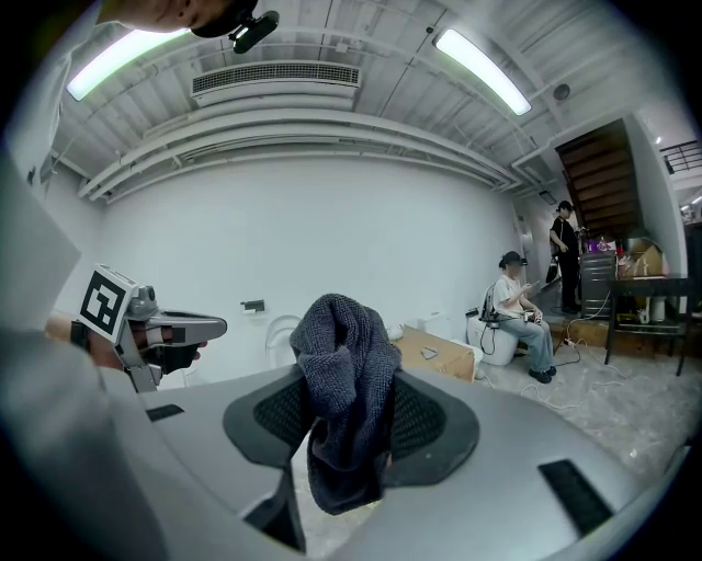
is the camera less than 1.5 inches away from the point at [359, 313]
No.

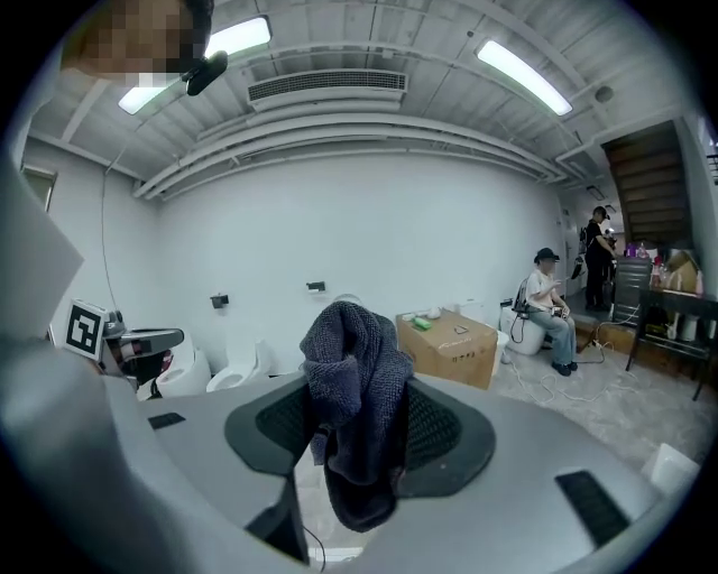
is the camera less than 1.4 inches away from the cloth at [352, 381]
No.

